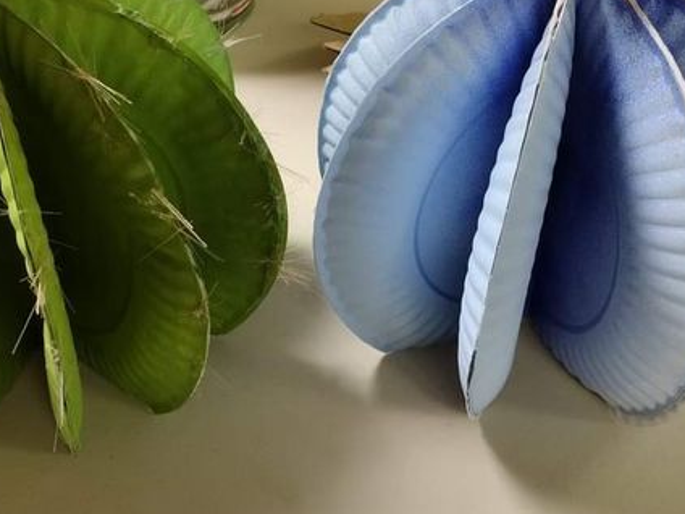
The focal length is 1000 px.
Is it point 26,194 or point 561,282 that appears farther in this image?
point 561,282

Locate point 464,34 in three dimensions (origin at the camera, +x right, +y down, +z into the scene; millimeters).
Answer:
(42, -76, 343)

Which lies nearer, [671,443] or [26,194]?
[26,194]

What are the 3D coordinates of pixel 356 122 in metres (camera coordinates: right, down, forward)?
(0.00, -0.05, 0.35)

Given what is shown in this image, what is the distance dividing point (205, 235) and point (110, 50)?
0.28 ft

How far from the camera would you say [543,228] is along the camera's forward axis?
1.27 feet

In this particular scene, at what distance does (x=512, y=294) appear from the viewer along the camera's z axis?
1.15 feet

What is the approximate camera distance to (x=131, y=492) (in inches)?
14.4

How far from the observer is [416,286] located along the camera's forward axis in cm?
39

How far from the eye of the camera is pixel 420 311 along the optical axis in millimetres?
401

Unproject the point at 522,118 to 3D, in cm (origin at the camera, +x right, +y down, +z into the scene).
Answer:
(6, -4, 33)

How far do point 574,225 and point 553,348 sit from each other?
7 centimetres

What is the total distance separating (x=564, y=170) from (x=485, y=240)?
0.05 metres

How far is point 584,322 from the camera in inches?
15.2

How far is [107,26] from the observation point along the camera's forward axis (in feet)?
1.09

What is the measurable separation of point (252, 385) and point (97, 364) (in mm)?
64

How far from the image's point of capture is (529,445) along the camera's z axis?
0.39 meters

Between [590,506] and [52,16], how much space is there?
0.83ft

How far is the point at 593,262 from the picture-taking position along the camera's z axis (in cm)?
37

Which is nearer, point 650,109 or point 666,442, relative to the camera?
point 650,109

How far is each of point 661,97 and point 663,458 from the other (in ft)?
0.46
